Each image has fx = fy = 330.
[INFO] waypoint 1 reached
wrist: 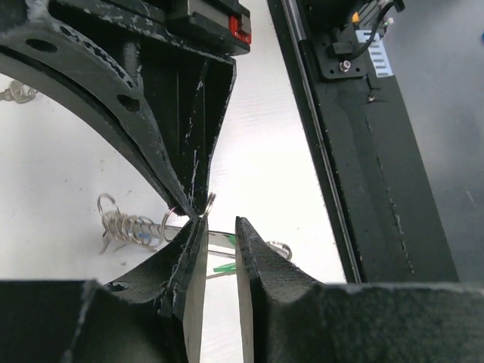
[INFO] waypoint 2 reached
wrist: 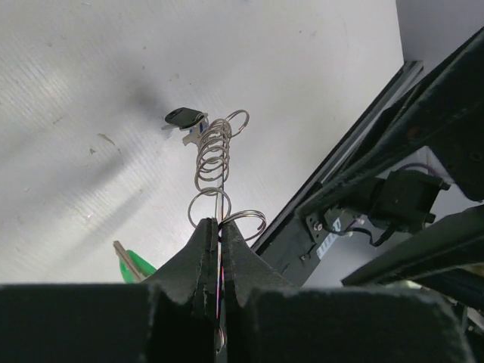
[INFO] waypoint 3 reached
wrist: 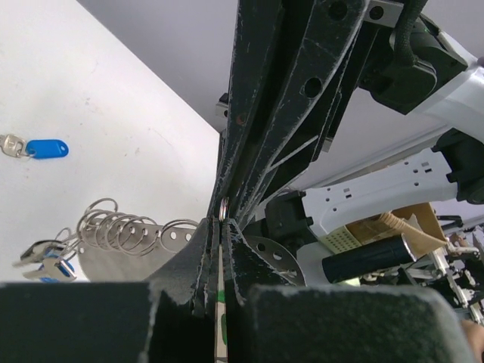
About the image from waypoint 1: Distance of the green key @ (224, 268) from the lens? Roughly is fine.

0.34 meters.

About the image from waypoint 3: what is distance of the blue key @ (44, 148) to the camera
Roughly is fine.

0.35 meters.

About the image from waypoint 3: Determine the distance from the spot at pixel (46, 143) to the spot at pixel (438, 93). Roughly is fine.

0.41 meters.

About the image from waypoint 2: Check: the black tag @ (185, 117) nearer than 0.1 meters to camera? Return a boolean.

False

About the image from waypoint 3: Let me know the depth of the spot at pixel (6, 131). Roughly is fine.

0.33 meters.

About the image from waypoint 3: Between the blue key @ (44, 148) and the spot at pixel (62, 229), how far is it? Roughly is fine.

0.09 meters.

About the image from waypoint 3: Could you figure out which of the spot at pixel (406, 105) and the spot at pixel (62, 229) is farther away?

The spot at pixel (62, 229).

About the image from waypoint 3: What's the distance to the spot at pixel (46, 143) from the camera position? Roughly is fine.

0.35 meters.

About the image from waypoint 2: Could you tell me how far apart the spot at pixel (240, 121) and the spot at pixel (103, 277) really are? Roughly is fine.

0.22 meters.

